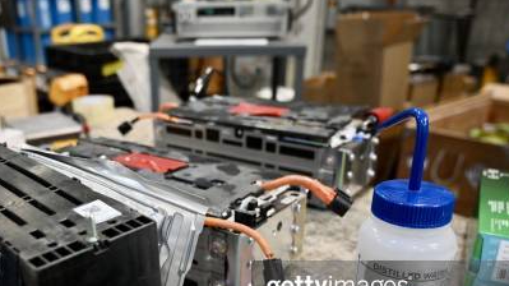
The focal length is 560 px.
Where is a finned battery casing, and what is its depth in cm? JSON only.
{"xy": [277, 137], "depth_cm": 76.8}
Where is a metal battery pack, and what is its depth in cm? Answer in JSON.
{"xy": [214, 199], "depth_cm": 59.6}
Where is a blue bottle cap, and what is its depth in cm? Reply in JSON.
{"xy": [413, 189], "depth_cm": 45.9}
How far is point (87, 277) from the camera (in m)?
0.381
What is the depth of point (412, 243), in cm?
46.6
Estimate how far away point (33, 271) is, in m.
0.358
